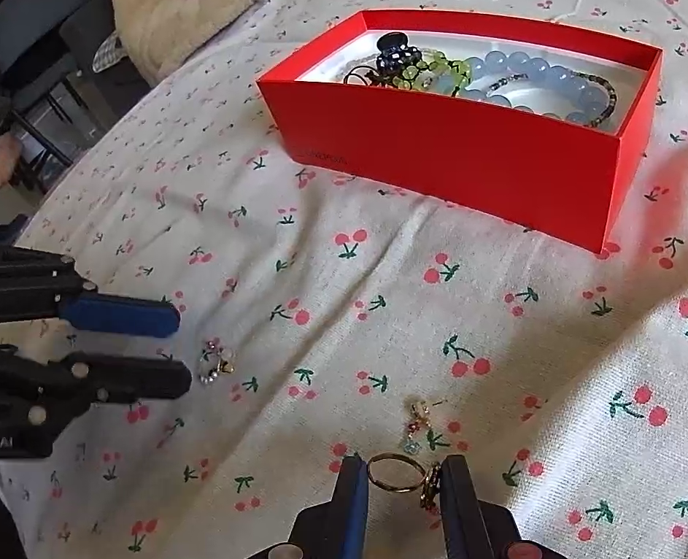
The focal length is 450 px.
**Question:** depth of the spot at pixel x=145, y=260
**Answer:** 0.246 m

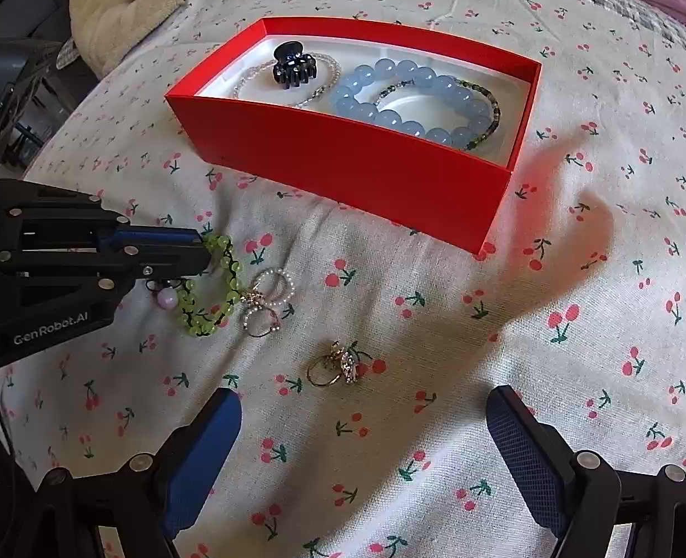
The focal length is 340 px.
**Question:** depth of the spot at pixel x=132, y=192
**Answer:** 0.196 m

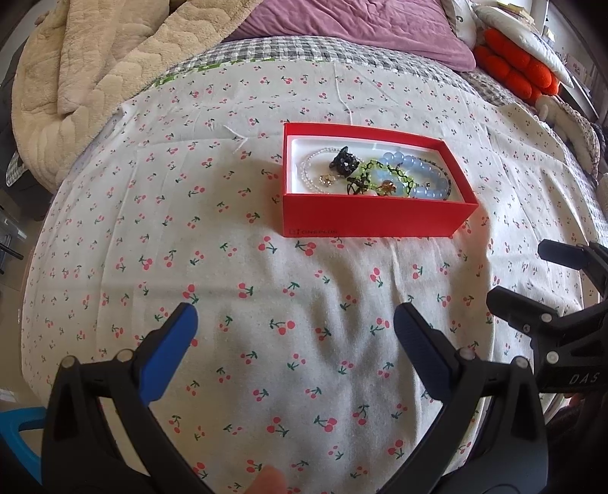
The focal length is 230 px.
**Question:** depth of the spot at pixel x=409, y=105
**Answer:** 0.324 m

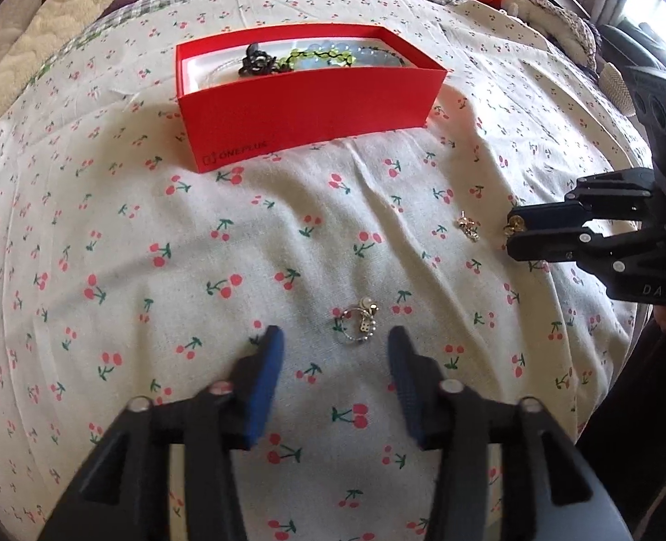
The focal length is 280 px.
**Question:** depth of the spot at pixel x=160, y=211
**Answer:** 0.132 m

